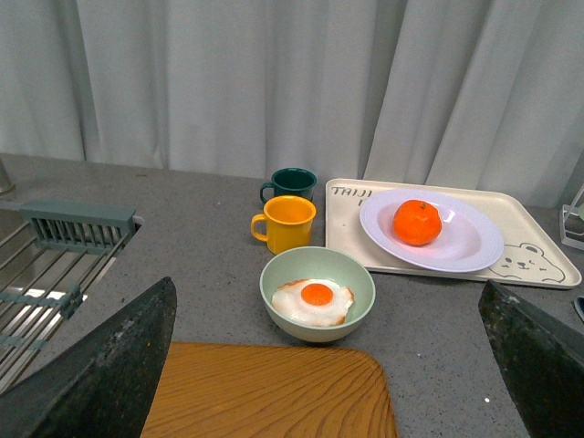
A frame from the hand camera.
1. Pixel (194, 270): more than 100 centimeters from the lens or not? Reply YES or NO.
NO
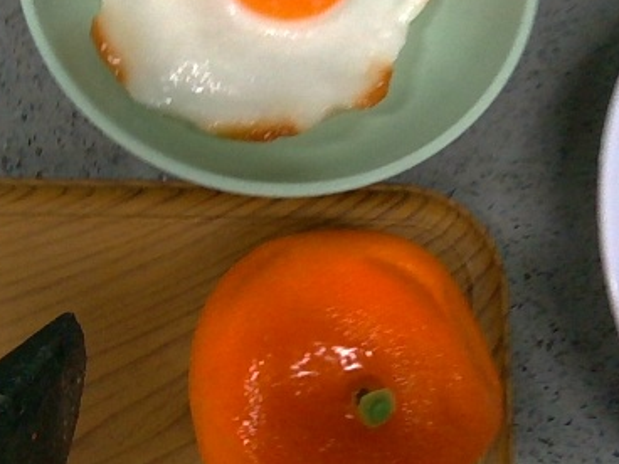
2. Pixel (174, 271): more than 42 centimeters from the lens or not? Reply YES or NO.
NO
